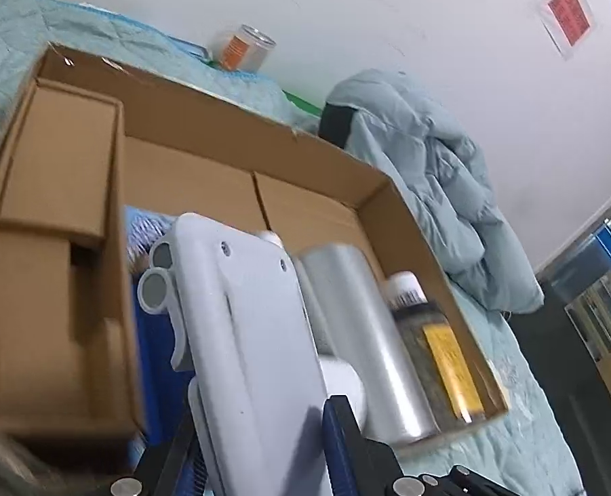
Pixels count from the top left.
> Is the distance from the camera to point [110, 53] smaller than the distance from the camera to point [431, 384]? Reply YES or NO.
NO.
> Point [345, 325] — depth (mm)? A rough figure will do.
Approx. 321 mm.
> How far into the scene is point [480, 299], counting from the camera (mm)? A rough figure will do.
Approx. 828 mm.
> camera to point [169, 9] distance pls
I need it in mm. A rough figure will do.
Approx. 816 mm.
> Which is farther away in this picture, point [204, 143] or point [304, 84]?
Point [304, 84].
> Compute the norm of the vector from point [169, 9] to point [204, 143]. I need it in mm. A rough figure will do.
Approx. 558 mm.
